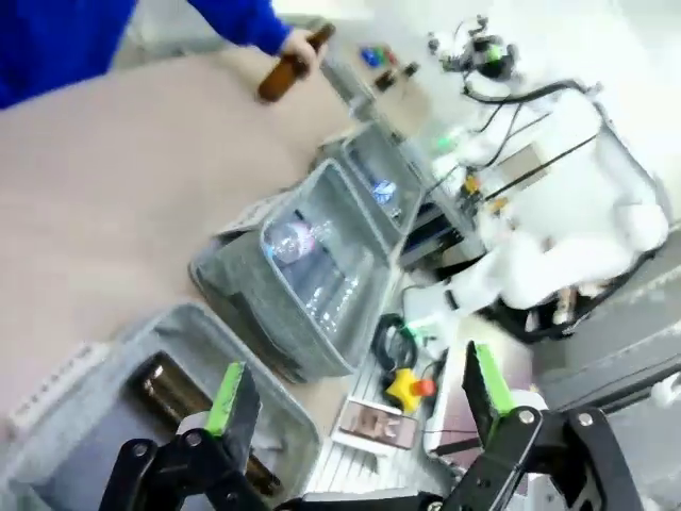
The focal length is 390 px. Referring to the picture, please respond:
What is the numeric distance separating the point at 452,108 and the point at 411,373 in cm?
291.7

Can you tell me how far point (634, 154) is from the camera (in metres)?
0.651

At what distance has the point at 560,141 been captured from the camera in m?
2.838

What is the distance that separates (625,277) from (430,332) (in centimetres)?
53.6

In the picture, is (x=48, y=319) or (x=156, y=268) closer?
(x=48, y=319)

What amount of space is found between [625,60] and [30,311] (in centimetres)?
384.9

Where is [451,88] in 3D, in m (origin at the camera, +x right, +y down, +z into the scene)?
(0.964, -1.514, 3.071)

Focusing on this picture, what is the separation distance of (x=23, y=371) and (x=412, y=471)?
80.3cm

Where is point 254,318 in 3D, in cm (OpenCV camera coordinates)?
(-9.9, 6.5, 42.9)

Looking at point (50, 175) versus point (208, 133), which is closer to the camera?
point (50, 175)

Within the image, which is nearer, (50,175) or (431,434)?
(50,175)

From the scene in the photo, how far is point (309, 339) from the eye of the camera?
1.423ft

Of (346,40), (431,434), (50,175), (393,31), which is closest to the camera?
(50,175)

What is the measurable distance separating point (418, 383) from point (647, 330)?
108.16 inches

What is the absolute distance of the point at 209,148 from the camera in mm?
558

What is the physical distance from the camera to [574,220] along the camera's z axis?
3.198 m

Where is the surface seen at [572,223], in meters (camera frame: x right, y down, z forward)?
(2.200, -0.365, 3.216)

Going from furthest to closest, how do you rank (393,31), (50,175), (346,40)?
(393,31), (346,40), (50,175)

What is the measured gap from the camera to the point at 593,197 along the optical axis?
3.009 m

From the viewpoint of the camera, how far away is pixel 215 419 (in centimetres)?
10.4

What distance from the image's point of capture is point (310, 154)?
776 mm

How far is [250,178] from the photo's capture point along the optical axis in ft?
1.985

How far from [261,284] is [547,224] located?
3.571 meters
